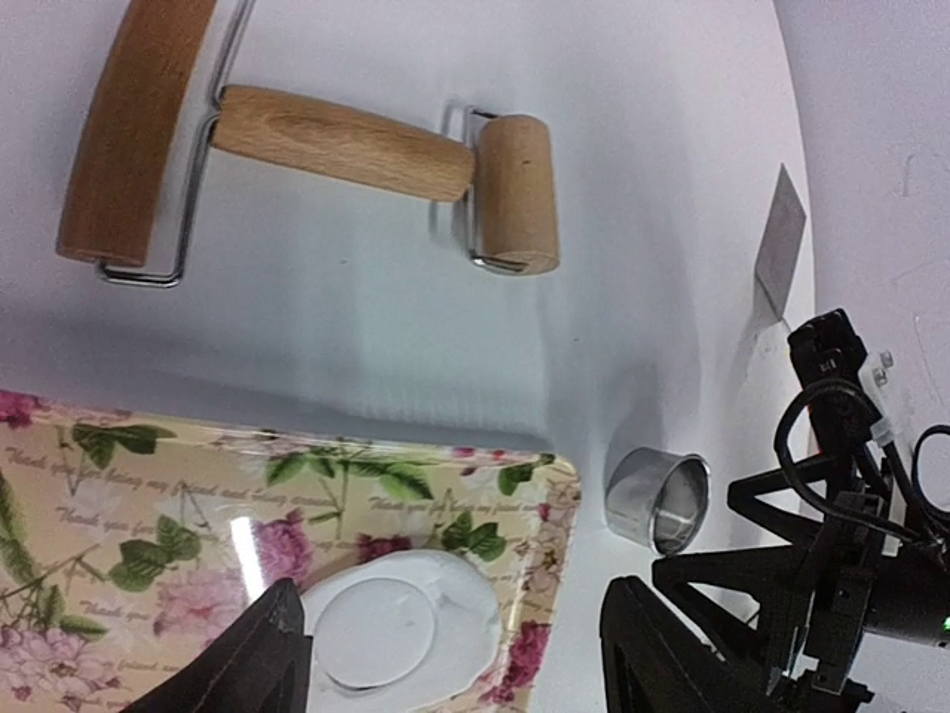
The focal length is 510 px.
The gripper must shift which way to line up with the rolling pin at <275, 127>, left or right? -> I'd say left.
Say how far the tool tip is from the flowered tray at <126, 508>. -> The fingertips are 0.120 m from the flowered tray at <126, 508>.
How far must I push the gripper forward so the fingertips line up with the rolling pin at <275, 127>? -> About 0.090 m, forward only.
